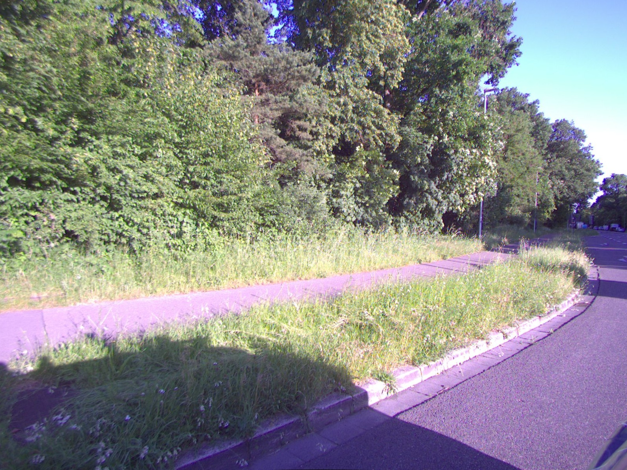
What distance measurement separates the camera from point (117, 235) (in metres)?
7.83

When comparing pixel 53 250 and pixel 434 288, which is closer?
pixel 434 288

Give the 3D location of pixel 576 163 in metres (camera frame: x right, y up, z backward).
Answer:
(43.47, 11.34, -63.16)

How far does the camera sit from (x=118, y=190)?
25.1 feet

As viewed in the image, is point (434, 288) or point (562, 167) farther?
point (562, 167)

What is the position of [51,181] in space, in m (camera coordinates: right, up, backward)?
(-4.83, 0.96, -7.28)

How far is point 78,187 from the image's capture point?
7.51 m

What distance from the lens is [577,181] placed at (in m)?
63.2

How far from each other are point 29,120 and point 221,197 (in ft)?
12.4

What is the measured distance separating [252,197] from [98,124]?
387 centimetres

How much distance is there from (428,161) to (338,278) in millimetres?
9994

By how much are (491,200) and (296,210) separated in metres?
17.2

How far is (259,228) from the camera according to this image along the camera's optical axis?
34.5 ft

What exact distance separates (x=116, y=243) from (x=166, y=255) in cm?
100

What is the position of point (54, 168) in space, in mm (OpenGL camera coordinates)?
(-4526, 1124, -6898)

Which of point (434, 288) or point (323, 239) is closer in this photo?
point (434, 288)

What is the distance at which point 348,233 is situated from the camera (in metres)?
13.8

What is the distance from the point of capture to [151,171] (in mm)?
7961

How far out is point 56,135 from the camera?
712cm

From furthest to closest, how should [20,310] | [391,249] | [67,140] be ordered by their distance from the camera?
1. [391,249]
2. [67,140]
3. [20,310]

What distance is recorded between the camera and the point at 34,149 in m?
7.00

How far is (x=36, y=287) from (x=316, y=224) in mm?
7217

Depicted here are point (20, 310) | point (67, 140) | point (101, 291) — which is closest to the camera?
point (20, 310)
